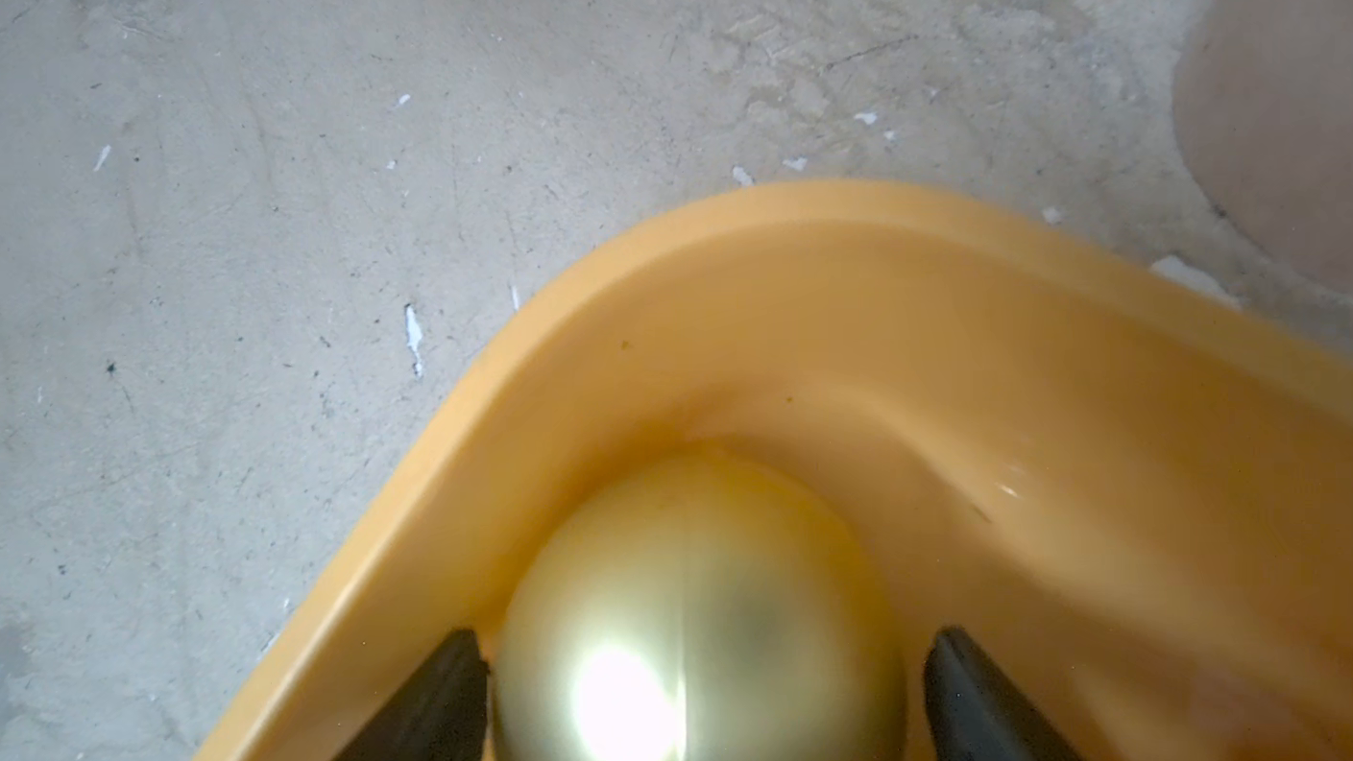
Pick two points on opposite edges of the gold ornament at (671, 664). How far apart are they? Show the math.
Physical size ≈ 5.4 cm
Endpoints: (494, 671), (900, 656)
Size in the image = √((900 - 494)² + (671 - 656)²) = 406 px
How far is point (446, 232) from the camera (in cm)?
16.8
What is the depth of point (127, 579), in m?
0.152
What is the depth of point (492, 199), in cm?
16.9
